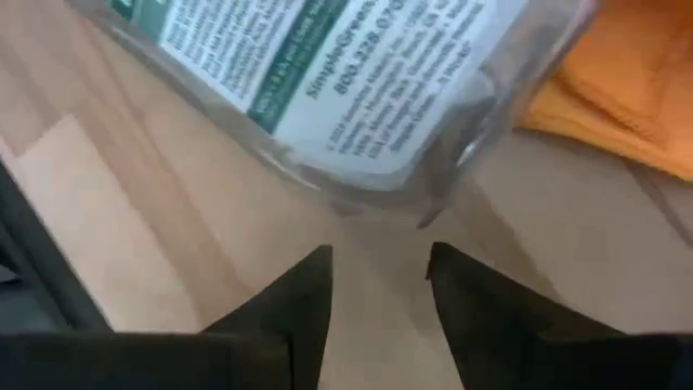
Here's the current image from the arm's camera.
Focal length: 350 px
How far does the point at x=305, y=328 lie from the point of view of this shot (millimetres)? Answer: 67 millimetres from the camera.
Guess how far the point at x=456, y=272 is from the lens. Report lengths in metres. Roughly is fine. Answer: That's 0.09 metres.
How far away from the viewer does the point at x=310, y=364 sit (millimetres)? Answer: 72 millimetres, roughly.
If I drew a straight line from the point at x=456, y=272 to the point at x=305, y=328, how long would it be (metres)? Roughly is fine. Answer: Close to 0.04 metres.
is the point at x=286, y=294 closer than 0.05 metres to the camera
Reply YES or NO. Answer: NO
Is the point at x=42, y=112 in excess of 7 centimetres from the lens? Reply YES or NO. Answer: YES
